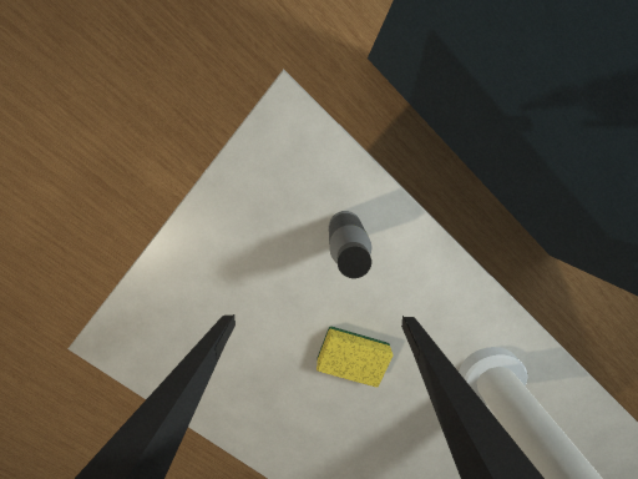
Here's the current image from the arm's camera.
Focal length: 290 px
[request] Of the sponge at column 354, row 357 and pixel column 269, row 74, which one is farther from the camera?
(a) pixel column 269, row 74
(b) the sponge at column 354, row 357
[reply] (a) pixel column 269, row 74
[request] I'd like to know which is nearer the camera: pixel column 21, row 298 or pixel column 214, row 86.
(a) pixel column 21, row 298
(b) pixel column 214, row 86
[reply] (b) pixel column 214, row 86
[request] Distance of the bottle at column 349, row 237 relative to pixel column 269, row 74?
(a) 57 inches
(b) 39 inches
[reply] (b) 39 inches
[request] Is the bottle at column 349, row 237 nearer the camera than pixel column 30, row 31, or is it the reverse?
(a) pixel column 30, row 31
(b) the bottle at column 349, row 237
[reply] (b) the bottle at column 349, row 237
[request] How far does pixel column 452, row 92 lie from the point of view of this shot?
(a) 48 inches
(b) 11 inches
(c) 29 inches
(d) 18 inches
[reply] (c) 29 inches
